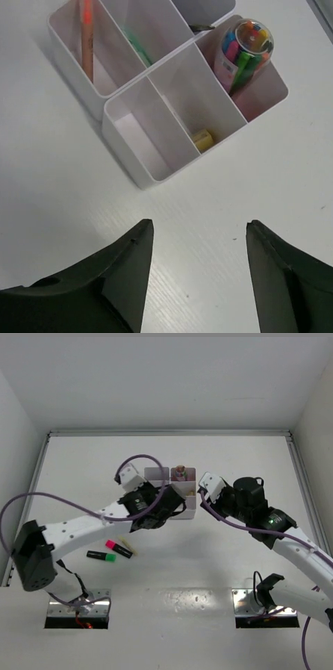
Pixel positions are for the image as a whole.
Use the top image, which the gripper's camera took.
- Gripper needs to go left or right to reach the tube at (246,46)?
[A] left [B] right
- B
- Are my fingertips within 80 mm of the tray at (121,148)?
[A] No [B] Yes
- A
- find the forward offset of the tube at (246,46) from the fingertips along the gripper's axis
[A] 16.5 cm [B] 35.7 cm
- A
